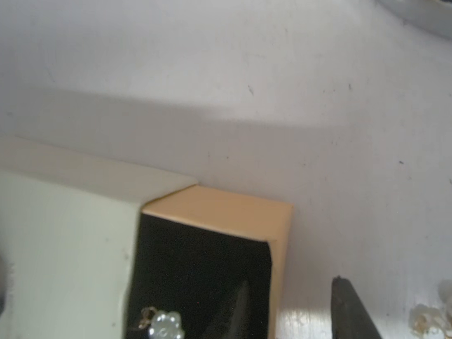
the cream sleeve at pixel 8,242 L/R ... left
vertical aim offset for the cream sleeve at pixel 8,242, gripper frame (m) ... up by 0.02
